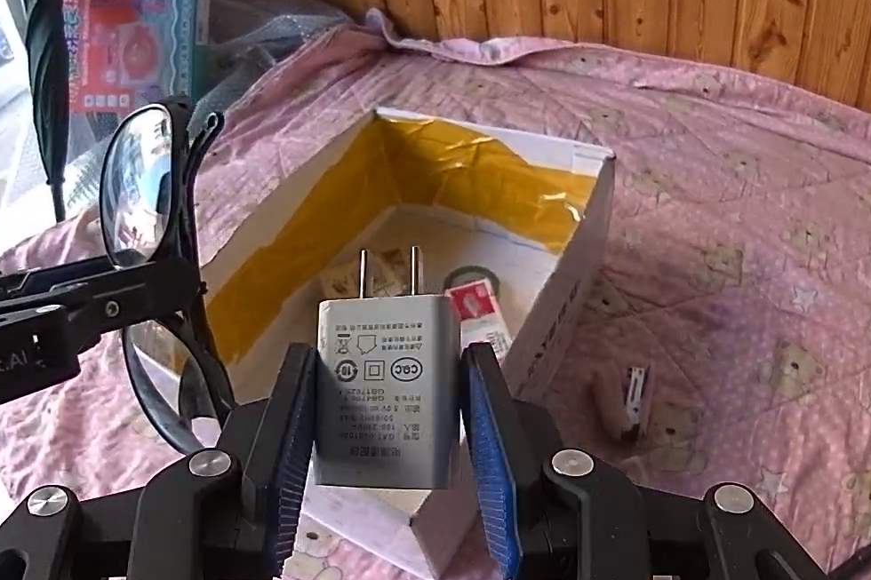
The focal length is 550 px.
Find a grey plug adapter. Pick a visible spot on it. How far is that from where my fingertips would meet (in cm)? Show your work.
Where the fingertips would meet: pixel (387, 369), depth ≈ 12.9 cm
Grey plug adapter: pixel (388, 420), depth ≈ 10.8 cm
Ahead = object depth - fingertip depth = 10.8 - 12.9 = -2.1 cm
Right of the fingertips ≈ 0.0 cm
Down from the fingertips ≈ 0.5 cm
Distance = √(ahead² + right² + down²) = √((-2.1)² + 0.0² + 0.5²) = 2.2 cm
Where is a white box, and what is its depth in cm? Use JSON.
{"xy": [516, 203], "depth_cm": 47.6}
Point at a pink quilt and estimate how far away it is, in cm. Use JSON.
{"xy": [808, 272], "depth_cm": 38.8}
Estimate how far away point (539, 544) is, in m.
0.066
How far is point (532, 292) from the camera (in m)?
0.455
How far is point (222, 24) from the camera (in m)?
0.847
